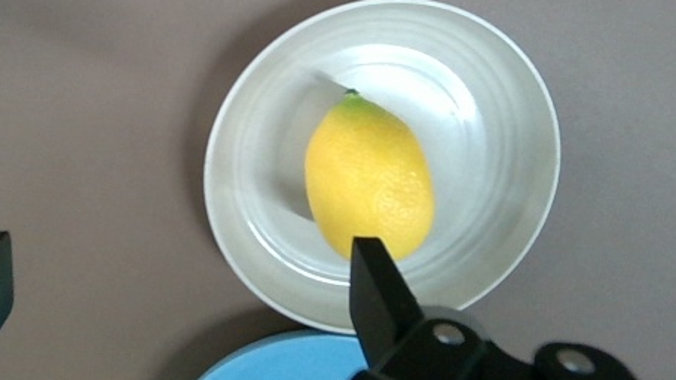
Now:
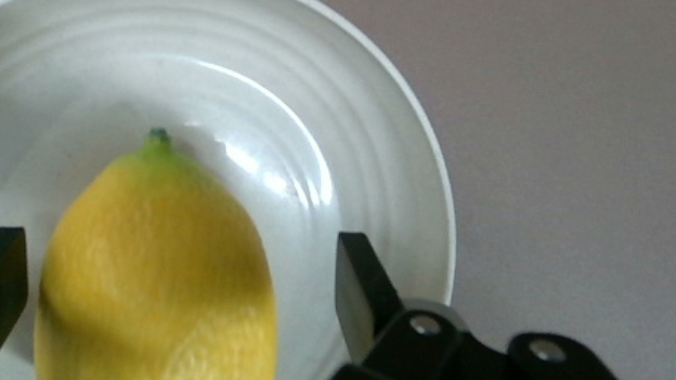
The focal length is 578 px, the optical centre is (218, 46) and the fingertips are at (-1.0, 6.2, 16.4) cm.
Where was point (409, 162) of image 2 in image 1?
[524, 89]
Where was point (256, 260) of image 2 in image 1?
[413, 150]
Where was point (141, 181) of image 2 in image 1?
[346, 118]
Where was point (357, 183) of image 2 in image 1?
[492, 103]
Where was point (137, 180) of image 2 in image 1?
[344, 117]
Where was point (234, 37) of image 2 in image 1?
[405, 29]
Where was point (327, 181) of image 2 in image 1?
[473, 104]
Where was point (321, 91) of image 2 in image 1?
[463, 51]
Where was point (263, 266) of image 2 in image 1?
[418, 152]
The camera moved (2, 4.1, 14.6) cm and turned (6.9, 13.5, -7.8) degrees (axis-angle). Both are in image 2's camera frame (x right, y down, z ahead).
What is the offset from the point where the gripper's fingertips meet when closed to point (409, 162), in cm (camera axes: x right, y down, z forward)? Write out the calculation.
Match in image 1: (524, 89)
Lens distortion: too large to triangulate
Estimated depth ≈ 19.5 cm
Right of the camera = (x - centre x) · depth / focal length = (409 - 218) · 19.5 / 578 = 6.4 cm
Down from the camera = (y - centre y) · depth / focal length = (162 - 46) · 19.5 / 578 = 3.9 cm
From the fingertips = (right, down, depth) - fingertips = (6.4, 3.9, 19.5) - (-1.0, 6.2, 16.4) = (7.4, -2.3, 3.1) cm
Would the fingertips close on that exact spot? no
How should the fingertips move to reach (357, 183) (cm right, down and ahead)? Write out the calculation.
Match in image 1: (492, 103)
Lens distortion: small, but there's too little parallax to triangulate reliably
Estimated depth ≈ 19.9 cm
Right of the camera = (x - centre x) · depth / focal length = (357 - 218) · 19.9 / 578 = 4.8 cm
Down from the camera = (y - centre y) · depth / focal length = (183 - 46) · 19.9 / 578 = 4.7 cm
From the fingertips = (right, down, depth) - fingertips = (4.8, 4.7, 19.9) - (-1.0, 6.2, 16.4) = (5.8, -1.5, 3.5) cm
Would the fingertips close on that exact spot? no
